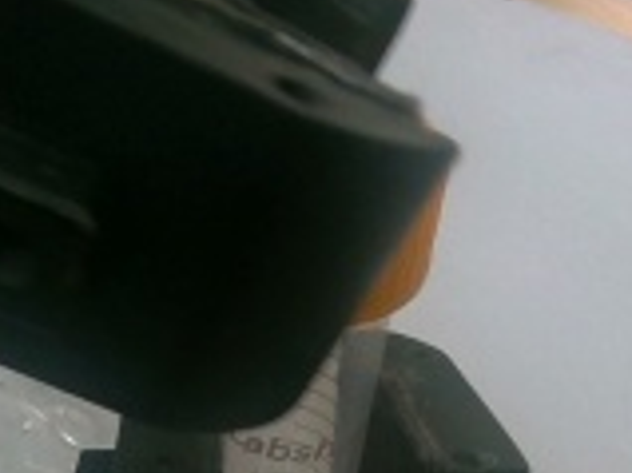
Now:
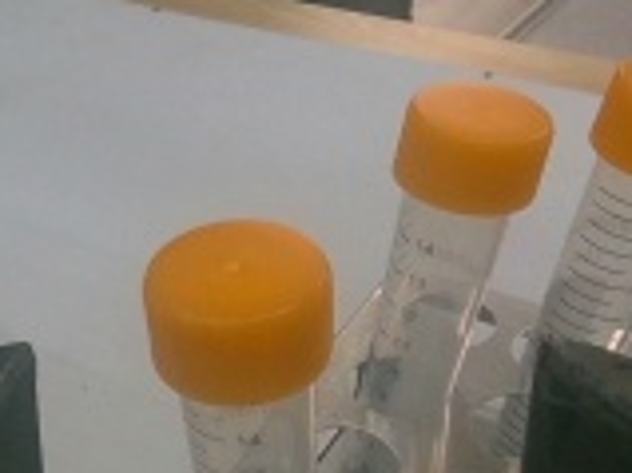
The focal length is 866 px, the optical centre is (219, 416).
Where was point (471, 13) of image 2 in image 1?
out of view
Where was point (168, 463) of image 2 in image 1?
out of view
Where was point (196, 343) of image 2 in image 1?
moved
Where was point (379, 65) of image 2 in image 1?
out of view
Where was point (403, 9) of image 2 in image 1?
out of view
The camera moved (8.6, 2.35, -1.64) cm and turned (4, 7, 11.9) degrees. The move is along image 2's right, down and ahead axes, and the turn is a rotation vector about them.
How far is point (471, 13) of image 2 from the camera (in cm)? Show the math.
Match in image 1: out of view, so can't triangulate
Depth by eye ~ 239.6 cm
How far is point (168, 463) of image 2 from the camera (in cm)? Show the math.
Match in image 1: out of view, so can't triangulate
Depth by eye ~ 24.4 cm
